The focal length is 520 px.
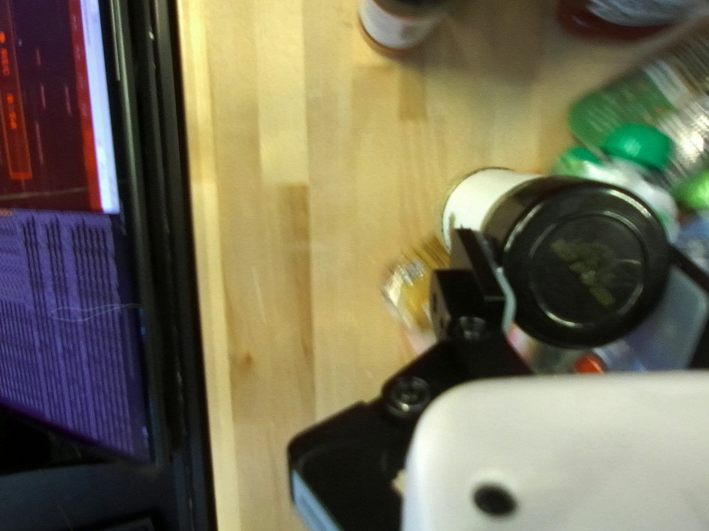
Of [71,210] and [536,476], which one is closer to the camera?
[536,476]

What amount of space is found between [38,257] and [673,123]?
40.8 cm

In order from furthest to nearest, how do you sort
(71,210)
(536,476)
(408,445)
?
(71,210) > (408,445) > (536,476)

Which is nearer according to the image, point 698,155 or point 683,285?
point 683,285

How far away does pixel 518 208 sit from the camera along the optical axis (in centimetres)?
13.9

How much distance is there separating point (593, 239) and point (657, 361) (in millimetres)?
38

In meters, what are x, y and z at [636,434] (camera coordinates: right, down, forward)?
(0.042, 0.025, 0.078)

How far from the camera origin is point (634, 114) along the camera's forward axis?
29.2 centimetres

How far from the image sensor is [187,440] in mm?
353

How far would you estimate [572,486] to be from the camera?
0.071m

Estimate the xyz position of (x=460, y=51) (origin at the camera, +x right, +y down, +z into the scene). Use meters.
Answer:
(0.062, -0.126, 0.302)

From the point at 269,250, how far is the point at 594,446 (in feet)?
0.874

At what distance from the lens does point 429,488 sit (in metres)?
0.077

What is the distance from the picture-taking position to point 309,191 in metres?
0.318

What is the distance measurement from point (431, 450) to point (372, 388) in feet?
0.883

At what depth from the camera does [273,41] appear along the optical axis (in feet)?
0.980

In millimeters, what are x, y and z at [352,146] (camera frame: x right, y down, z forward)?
(-1, -72, 312)

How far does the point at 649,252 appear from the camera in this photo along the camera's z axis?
13.2cm

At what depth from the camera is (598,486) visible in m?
0.071

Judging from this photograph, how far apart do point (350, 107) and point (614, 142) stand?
0.476 feet

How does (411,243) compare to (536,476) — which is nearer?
(536,476)

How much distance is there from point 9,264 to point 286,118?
0.238m

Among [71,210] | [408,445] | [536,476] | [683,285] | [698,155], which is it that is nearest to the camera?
[536,476]
